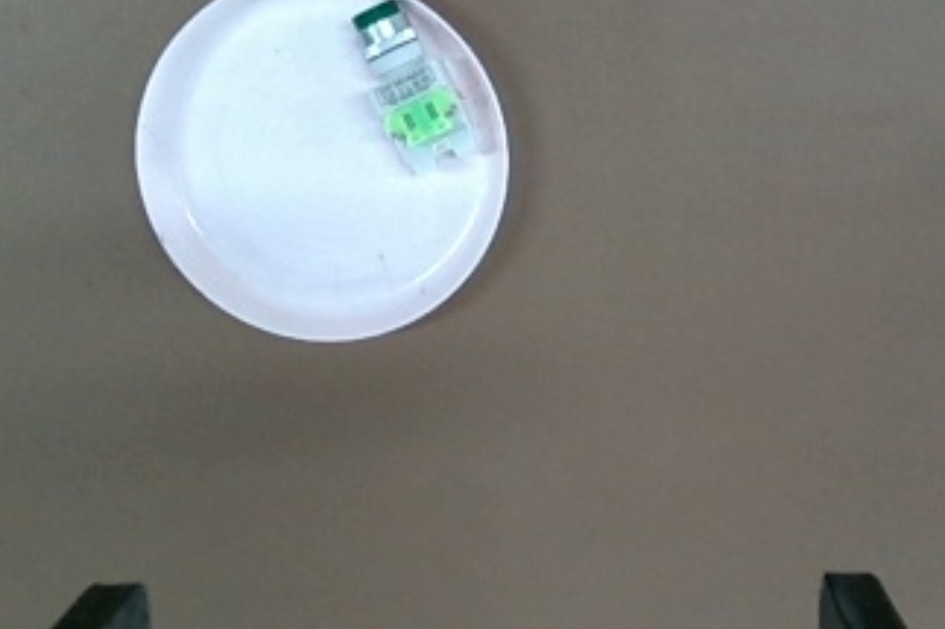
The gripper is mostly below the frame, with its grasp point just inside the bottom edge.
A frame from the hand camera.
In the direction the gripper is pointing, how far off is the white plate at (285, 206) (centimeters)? 41.6 cm
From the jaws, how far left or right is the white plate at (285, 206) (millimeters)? 133 mm left
